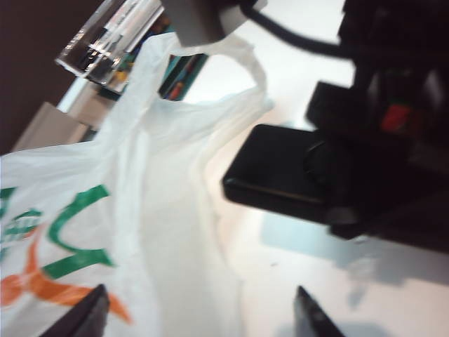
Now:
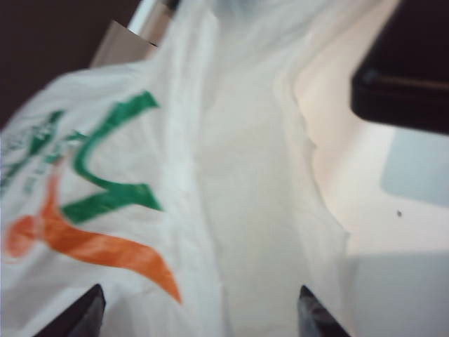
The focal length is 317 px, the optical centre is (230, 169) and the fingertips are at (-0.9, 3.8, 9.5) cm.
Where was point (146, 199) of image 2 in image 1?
[103, 260]
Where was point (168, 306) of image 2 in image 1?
[123, 329]
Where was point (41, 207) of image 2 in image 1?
[24, 268]
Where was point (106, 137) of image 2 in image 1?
[72, 216]
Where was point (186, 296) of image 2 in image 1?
[135, 321]
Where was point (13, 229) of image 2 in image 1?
[1, 284]
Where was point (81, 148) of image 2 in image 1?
[51, 224]
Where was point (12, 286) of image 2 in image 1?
[8, 326]
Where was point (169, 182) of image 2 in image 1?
[120, 247]
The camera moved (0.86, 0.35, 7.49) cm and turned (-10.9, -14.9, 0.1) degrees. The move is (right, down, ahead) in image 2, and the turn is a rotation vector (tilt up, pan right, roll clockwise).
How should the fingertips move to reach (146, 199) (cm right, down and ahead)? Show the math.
In image 1: (103, 260)
Lens distortion: small
Without the rotation = (103, 260) rotated by (10.9, 14.9, -0.1) degrees = (194, 194)
Disparity in x = 194 - 146 = 48 px
Pixels from centre = 194 - 230 = -36 px
Depth = (focal length * move right - pixels from centre * move ahead) / disparity = (317 * 0.86 - (-36) * 7.49) / 48 = (272.62 - (-269.64)) / 48 = 542.26 / 48 = 11.3 cm
Right of the camera = (x - centre x) * depth / focal length = (146 - 230) * 11.3 / 317 = -3.0 cm
Down from the camera = (y - centre y) * depth / focal length = (199 - 169) * 11.3 / 317 = 1.1 cm
From the fingertips = (right, down, depth) - fingertips = (-3.0, 1.1, 11.3) - (-0.9, 3.8, 9.5) = (-2.1, -2.7, 1.8) cm
Between the fingers? no
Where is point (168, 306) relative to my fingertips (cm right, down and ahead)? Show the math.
In image 1: (123, 329)
Lens distortion: small
Without the rotation = (123, 329) rotated by (10.9, 14.9, -0.1) degrees = (214, 253)
Disparity in y = 253 - 306 = -53 px
Pixels from centre = 253 - 169 = 84 px
Depth = (focal length * move down - pixels from centre * move ahead) / disparity = (317 * 0.35 - 84 * 7.49) / (-53) = (110.95 - 629.16) / (-53) = -518.21 / (-53) = 9.8 cm
Right of the camera = (x - centre x) * depth / focal length = (168 - 230) * 9.8 / 317 = -1.9 cm
Down from the camera = (y - centre y) * depth / focal length = (306 - 169) * 9.8 / 317 = 4.2 cm
From the fingertips = (right, down, depth) - fingertips = (-1.9, 4.2, 9.8) - (-0.9, 3.8, 9.5) = (-1.0, 0.4, 0.3) cm
Between the fingers? yes
